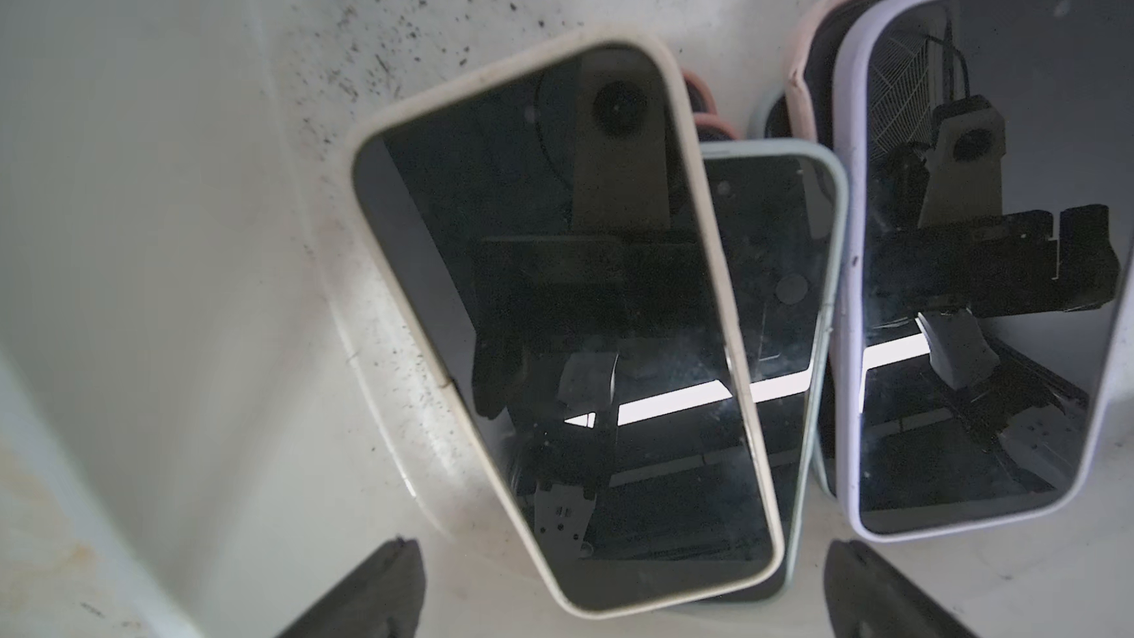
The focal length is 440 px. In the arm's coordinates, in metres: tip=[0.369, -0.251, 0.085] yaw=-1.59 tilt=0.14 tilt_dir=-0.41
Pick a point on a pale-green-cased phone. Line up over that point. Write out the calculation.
Pale-green-cased phone: pixel (779, 270)
Where the gripper would land: (603, 463)
Gap right in the image ≈ 0.043 m
Gap up in the image ≈ 0.051 m
Image right, in the arm's axes = (cos(yaw), sin(yaw)) = (cos(-1.59), sin(-1.59)) = (-0.019, -1.000)
Image up, in the arm's axes = (-sin(yaw), cos(yaw)) = (1.000, -0.019)
Move = gap right × image right + gap up × image up = 0.043 × (-0.019, -1.000) + 0.051 × (1.000, -0.019) = (0.050, -0.044) m
Target = tip + move = (0.369, -0.251) + (0.050, -0.044) = (0.419, -0.295) m
Distance to move = √(0.050² + (-0.044)²) = 0.067 m
Lined up before the move (within 0.02 m)? 0.067 ≥ 0.02, so no
